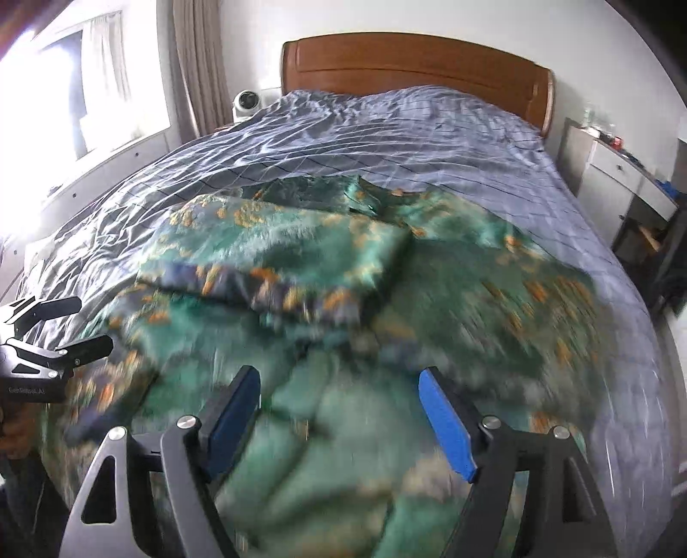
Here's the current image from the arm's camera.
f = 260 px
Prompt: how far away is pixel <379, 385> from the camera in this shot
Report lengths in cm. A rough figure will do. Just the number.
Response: 19

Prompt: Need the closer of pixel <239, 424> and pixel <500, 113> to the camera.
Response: pixel <239, 424>

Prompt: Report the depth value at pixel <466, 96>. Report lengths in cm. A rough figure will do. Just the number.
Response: 102

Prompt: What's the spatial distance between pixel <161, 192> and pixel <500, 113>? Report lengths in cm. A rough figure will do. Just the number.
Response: 156

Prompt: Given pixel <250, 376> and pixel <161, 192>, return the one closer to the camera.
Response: pixel <250, 376>

